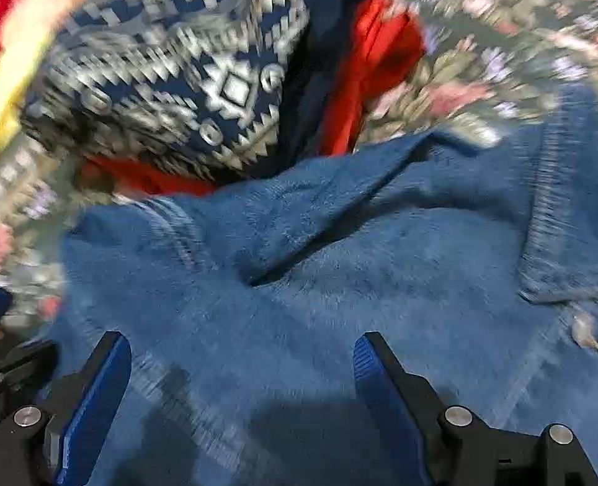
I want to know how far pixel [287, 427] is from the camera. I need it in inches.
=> 5.2 in
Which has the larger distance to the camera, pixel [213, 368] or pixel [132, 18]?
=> pixel [132, 18]
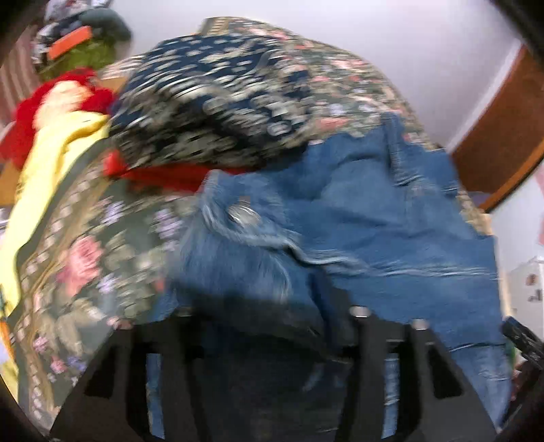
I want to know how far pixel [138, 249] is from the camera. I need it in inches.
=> 5.9 in
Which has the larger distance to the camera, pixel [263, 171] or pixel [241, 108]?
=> pixel [263, 171]
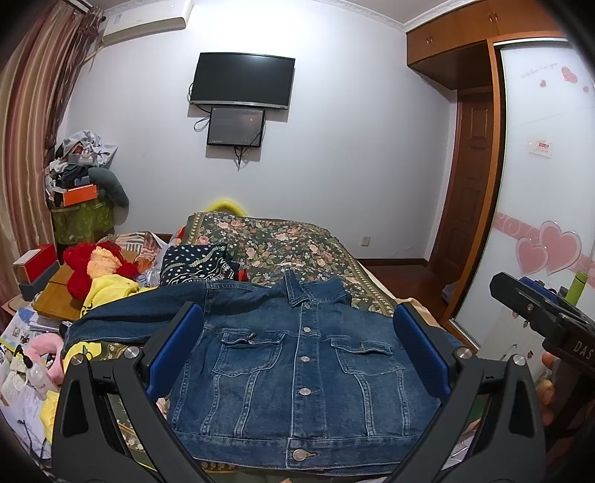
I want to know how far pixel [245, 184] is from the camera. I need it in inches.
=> 64.5 in
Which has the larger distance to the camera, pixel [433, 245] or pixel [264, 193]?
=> pixel [433, 245]
